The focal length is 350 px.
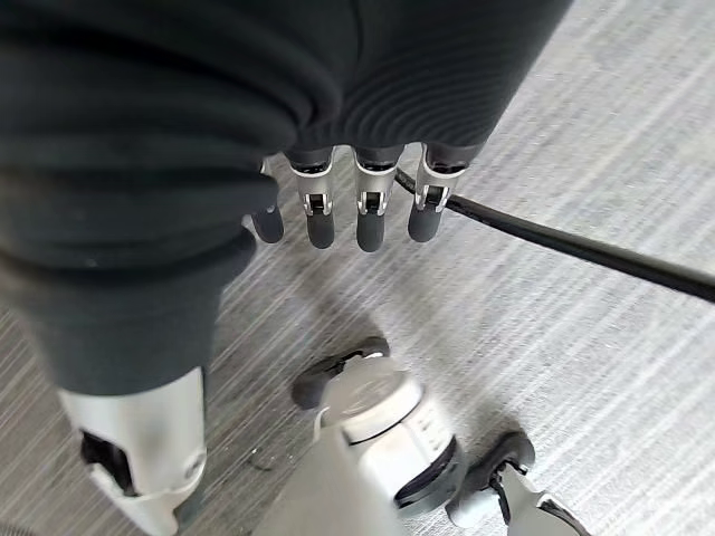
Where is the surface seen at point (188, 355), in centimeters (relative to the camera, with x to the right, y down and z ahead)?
(-2.6, 1.2, 6.1)

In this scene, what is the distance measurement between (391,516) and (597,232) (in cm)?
57.4

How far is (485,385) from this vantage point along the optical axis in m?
0.582

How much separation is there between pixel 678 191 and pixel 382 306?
0.515 meters

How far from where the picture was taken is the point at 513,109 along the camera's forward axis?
0.565m

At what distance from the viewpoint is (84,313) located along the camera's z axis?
47mm

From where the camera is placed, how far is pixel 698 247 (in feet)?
1.882

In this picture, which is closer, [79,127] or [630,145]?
[79,127]

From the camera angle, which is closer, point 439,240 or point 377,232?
point 377,232

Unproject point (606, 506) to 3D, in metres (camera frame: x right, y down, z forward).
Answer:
(0.443, 0.366, 0.588)

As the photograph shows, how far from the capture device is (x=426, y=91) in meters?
0.076

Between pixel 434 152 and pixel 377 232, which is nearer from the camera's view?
pixel 434 152

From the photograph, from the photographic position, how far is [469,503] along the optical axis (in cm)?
57.5

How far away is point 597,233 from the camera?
578mm

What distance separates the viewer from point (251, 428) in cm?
59.2

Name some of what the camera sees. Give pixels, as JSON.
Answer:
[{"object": "striped floor", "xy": [581, 369]}]

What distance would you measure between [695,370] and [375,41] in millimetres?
784

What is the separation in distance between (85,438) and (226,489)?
0.646m
